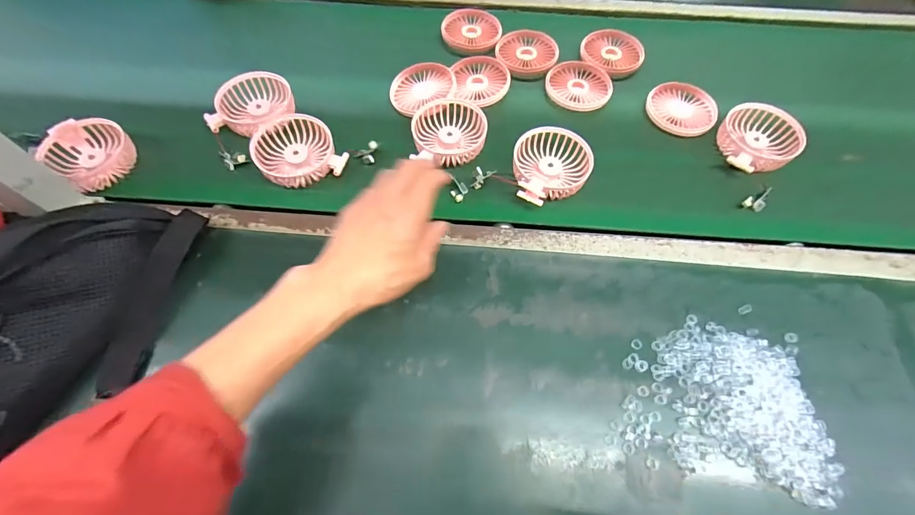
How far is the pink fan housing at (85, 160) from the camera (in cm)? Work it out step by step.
Edge pixels: (53, 125), (125, 175)
Real size: about 10.2 cm
Size in the image = sqrt((125 - 53)^2 + (175 - 125)^2) = 88 px
Focal length: about 400 px
Depth = focal length * real size / size in the image = 400 * 10.2 / 88 = 46.4 cm
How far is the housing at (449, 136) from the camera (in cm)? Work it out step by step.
Edge pixels: (410, 129), (488, 129)
Real size: about 9.4 cm
Size in the image = 488 - 410 = 78 px
Depth = focal length * real size / size in the image = 400 * 9.4 / 78 = 48.2 cm
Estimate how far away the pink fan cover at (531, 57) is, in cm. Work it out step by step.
Edge pixels: (494, 54), (559, 54)
Real size: about 9.2 cm
Size in the image = 559 - 494 = 65 px
Depth = focal length * real size / size in the image = 400 * 9.2 / 65 = 56.6 cm
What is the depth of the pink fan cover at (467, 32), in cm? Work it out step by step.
Edge pixels: (440, 33), (502, 33)
Real size: about 9.3 cm
Size in the image = 502 - 440 = 62 px
Depth = focal length * real size / size in the image = 400 * 9.3 / 62 = 60.0 cm
